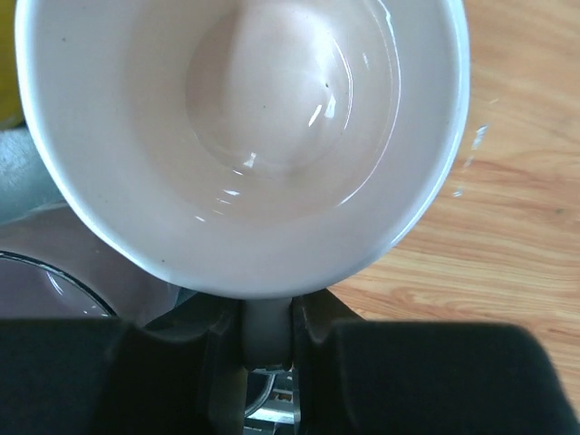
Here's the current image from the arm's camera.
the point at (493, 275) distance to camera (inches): 8.6
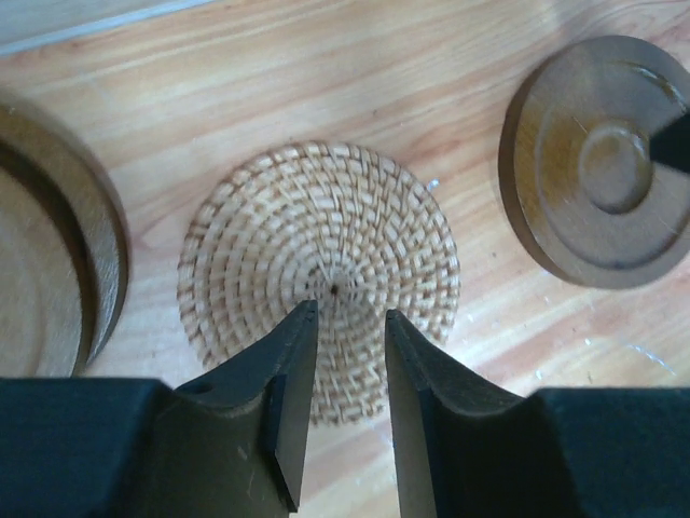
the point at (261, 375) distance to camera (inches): 3.3
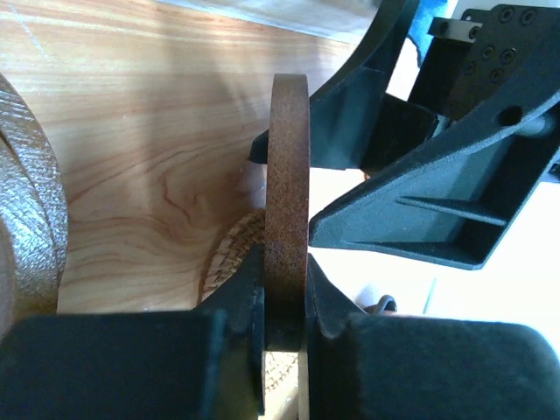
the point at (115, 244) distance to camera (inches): 4.8
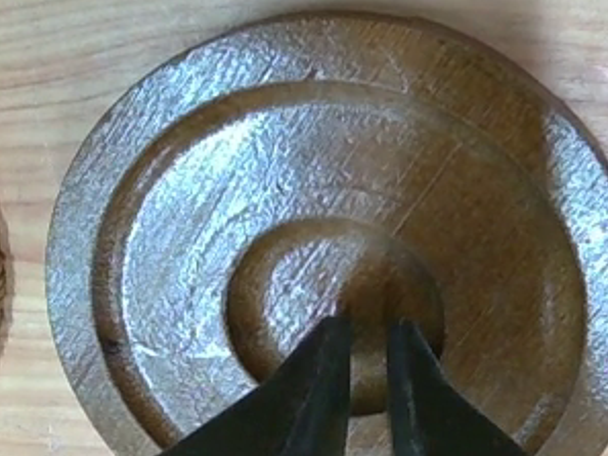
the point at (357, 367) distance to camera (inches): 6.0
